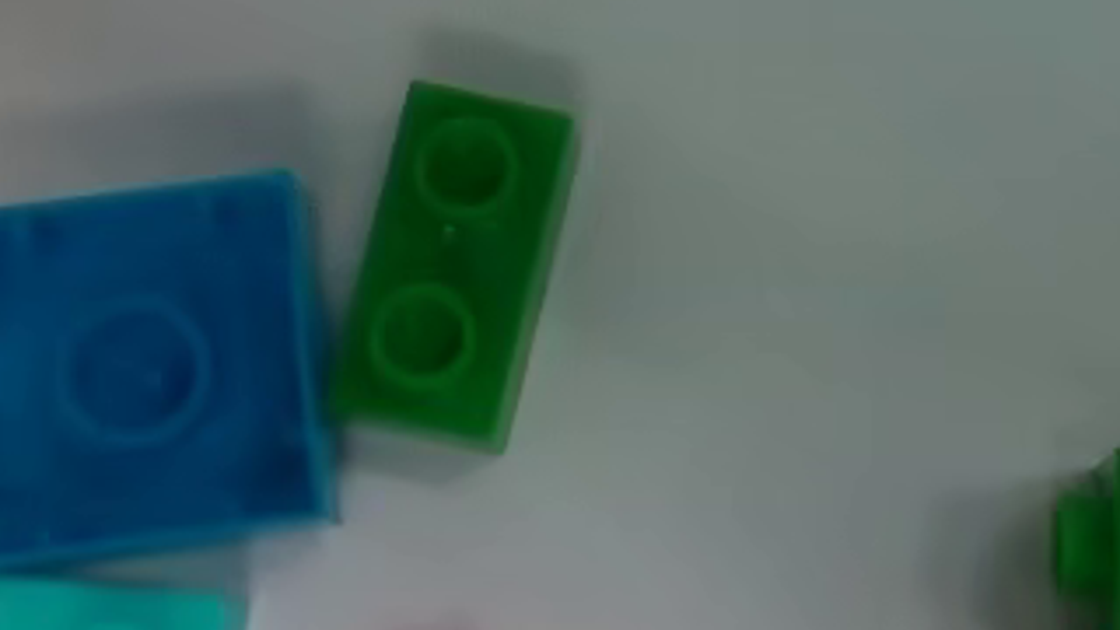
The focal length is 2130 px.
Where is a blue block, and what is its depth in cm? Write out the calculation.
Position in the image: (127, 337)
Edge pixels: (107, 197), (150, 547)
Apparent span = √((150 − 107)² + (547 − 197)²) = 353 px
True span ≈ 3.1 cm
Depth = focal length × true span ÷ apparent span = 2130 × 3.1 ÷ 353 = 18.7 cm
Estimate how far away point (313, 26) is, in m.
0.20
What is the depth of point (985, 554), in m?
0.20
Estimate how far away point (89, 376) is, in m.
0.19
